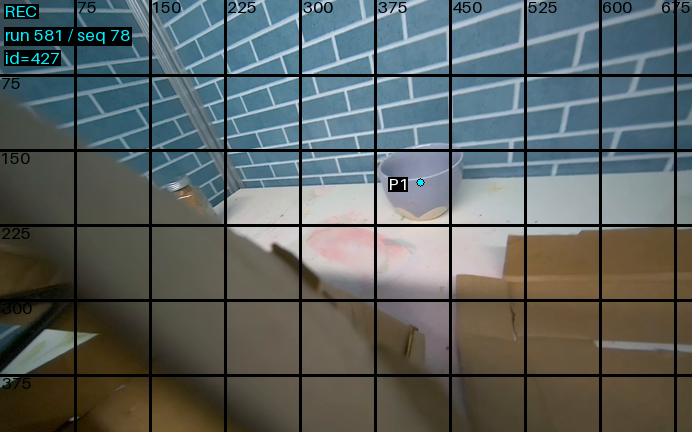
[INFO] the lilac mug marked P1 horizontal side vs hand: Right.
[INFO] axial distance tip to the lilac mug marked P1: 23.6 cm.
